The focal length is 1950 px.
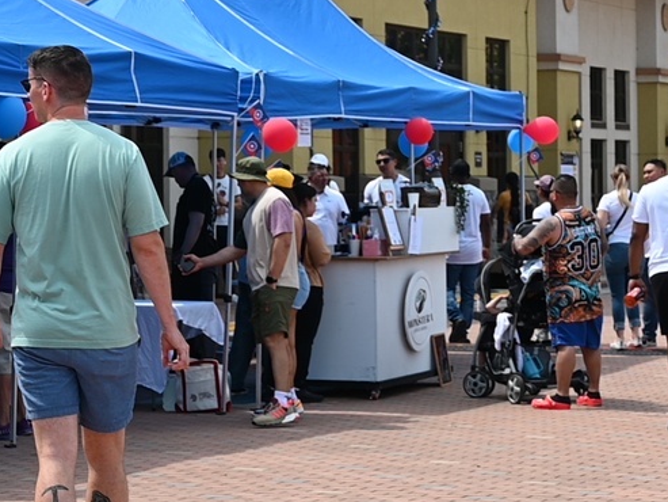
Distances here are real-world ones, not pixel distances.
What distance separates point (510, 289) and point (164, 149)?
42.3 feet

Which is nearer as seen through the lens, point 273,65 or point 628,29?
point 273,65

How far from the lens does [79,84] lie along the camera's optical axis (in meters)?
6.86

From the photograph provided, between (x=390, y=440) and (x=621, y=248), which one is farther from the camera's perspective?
(x=621, y=248)

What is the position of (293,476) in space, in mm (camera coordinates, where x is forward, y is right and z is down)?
(10995, -228, 1269)

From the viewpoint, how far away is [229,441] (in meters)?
12.7

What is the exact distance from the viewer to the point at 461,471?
11158 mm

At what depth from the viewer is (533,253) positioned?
45.9 feet

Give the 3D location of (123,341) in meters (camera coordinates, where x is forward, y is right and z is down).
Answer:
(6.80, -0.73, 0.31)

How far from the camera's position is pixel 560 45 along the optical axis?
1525 inches

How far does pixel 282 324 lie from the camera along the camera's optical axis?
13467 millimetres

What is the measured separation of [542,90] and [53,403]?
32.4 meters

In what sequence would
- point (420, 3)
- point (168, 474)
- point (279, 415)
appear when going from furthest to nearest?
point (420, 3), point (279, 415), point (168, 474)

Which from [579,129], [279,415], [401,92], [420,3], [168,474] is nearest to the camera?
[168,474]

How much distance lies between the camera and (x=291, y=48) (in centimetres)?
1684

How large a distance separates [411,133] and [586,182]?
23307 mm

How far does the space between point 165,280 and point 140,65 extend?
20.9 feet

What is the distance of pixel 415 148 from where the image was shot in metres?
19.7

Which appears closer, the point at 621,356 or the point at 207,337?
the point at 207,337

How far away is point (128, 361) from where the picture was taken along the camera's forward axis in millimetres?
6859

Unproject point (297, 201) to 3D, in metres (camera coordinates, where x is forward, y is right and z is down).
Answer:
(14.45, -0.27, -0.37)

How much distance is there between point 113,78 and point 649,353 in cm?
794

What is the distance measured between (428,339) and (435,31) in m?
6.96
